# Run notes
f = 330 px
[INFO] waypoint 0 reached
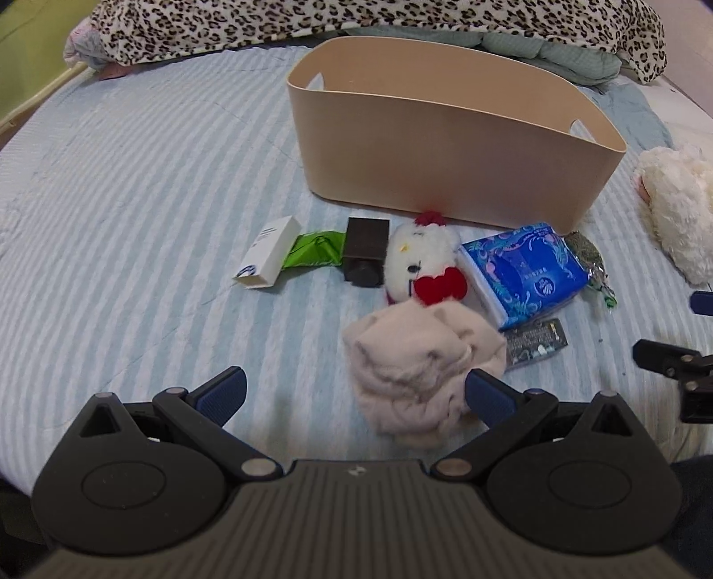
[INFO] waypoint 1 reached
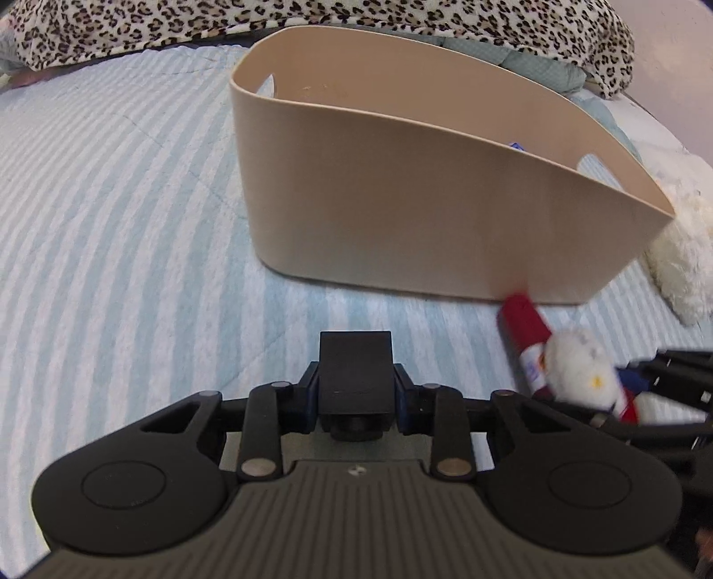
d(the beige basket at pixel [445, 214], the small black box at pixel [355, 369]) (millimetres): 79
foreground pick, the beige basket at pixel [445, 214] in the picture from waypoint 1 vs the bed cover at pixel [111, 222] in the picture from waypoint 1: beige basket
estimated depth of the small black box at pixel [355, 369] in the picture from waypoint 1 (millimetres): 124
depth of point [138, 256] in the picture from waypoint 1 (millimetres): 179
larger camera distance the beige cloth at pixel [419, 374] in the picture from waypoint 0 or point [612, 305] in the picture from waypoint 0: point [612, 305] in the picture from waypoint 0
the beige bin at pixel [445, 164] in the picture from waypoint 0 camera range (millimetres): 236
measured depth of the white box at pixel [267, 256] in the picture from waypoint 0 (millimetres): 232
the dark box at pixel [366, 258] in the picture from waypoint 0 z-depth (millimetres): 230
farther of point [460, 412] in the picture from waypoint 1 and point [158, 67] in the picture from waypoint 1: point [158, 67] in the picture from waypoint 1
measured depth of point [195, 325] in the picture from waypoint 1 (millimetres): 166
